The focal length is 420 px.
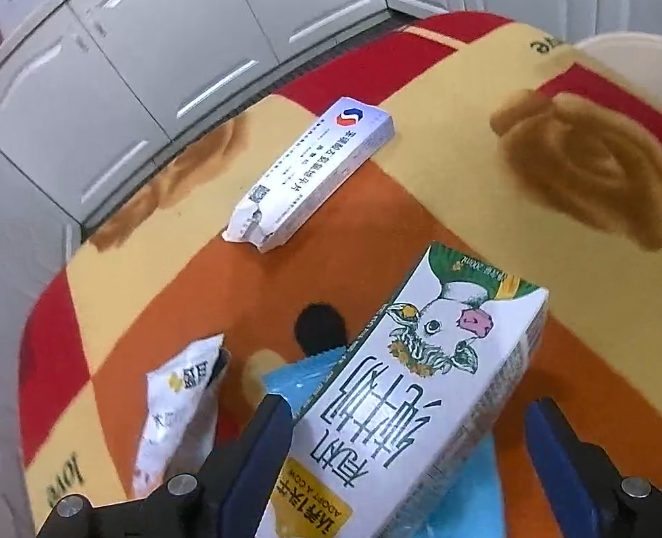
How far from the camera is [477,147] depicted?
0.786 feet

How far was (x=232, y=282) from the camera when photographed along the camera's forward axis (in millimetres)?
254

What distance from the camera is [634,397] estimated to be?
0.14m

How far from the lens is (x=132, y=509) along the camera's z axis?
0.07 metres

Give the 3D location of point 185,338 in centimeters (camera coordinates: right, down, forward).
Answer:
(-9.2, 4.1, 24.7)

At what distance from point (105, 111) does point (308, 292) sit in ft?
4.28

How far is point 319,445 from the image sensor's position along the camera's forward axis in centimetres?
11.8

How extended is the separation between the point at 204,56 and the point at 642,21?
4.041 feet

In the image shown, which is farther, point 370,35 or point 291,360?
point 370,35

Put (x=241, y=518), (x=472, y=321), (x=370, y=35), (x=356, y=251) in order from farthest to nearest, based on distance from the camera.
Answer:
(x=370, y=35), (x=356, y=251), (x=472, y=321), (x=241, y=518)

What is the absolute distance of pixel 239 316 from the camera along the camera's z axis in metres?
0.24

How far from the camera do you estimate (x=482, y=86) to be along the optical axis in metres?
0.27

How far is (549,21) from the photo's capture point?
30.01 inches

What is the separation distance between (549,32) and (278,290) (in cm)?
96.4

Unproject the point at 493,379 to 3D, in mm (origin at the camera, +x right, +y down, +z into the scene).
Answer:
(48, 33, 114)

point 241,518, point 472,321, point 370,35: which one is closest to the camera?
point 241,518

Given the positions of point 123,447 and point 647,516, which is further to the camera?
point 123,447

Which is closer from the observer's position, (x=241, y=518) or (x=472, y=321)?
(x=241, y=518)

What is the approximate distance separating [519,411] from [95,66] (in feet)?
4.59

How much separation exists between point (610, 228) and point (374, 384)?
0.15m

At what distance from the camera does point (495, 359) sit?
116 millimetres

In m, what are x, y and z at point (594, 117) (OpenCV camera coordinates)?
(0.167, -0.105, 0.221)

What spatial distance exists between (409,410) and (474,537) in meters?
0.06
